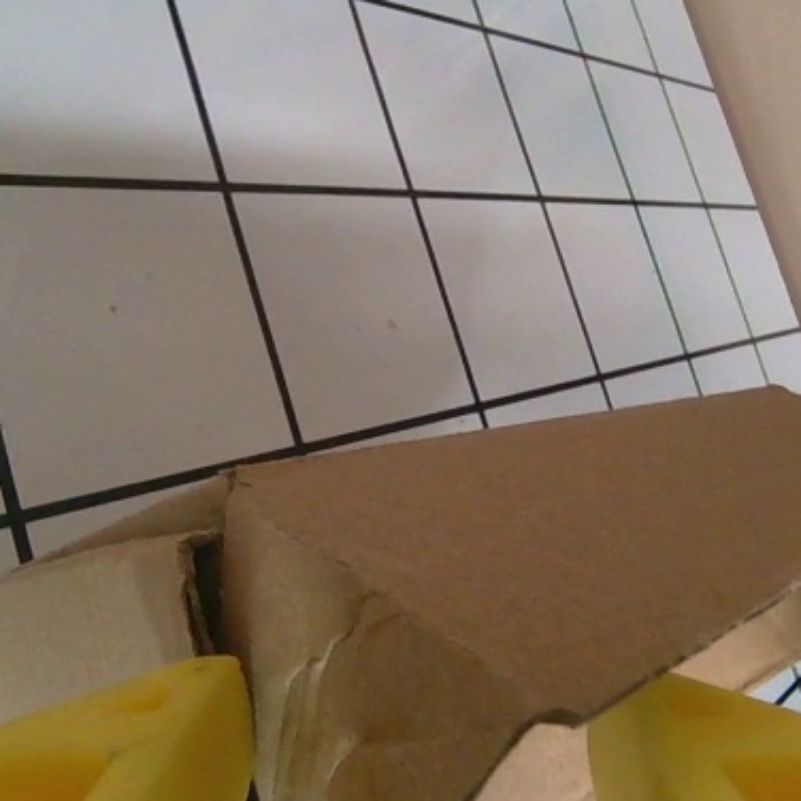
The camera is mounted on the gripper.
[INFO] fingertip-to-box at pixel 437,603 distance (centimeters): 2.3
